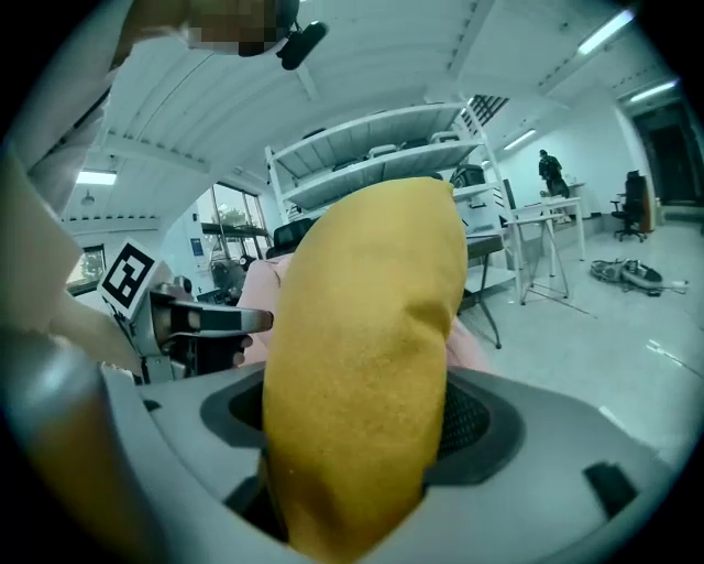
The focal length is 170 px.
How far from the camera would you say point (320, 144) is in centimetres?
130.7

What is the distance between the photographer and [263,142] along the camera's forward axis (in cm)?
174.4

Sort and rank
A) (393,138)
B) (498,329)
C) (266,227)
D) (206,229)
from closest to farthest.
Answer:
1. (498,329)
2. (393,138)
3. (206,229)
4. (266,227)

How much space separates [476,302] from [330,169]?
6.781 feet

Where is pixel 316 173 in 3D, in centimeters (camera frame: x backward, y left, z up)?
(-184.0, 48.6, 135.8)

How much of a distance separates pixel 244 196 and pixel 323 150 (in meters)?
6.657

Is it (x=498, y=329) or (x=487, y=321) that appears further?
(x=487, y=321)

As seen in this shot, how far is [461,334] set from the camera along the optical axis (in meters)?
0.233

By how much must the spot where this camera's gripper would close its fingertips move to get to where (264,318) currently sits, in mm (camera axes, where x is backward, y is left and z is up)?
(-66, 96, 11)

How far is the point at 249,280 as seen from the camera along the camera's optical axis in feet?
2.017

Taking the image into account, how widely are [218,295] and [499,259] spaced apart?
18.109ft

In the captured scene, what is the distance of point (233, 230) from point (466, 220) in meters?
6.577

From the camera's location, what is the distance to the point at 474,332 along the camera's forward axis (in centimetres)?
103.5

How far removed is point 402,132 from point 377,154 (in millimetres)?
461

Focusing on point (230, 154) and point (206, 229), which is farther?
point (206, 229)

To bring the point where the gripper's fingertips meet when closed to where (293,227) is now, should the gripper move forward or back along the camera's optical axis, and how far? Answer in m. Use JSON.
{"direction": "forward", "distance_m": 1.108}

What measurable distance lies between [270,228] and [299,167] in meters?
6.529

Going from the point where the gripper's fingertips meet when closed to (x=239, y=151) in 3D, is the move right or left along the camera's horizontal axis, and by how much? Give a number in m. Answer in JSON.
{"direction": "left", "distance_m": 1.690}

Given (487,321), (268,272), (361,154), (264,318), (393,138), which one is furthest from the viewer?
(361,154)

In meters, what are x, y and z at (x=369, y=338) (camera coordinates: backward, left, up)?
(-0.073, -0.006, -0.026)

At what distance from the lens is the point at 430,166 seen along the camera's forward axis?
1.530 m

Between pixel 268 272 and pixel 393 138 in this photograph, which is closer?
pixel 268 272

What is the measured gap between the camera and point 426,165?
147.7 cm

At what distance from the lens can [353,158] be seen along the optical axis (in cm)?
139.7

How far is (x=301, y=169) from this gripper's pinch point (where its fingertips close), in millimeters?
2140

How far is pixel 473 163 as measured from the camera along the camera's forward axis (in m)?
1.401

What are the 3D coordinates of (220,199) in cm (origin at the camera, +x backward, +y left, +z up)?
(-449.9, 467.7, 284.9)
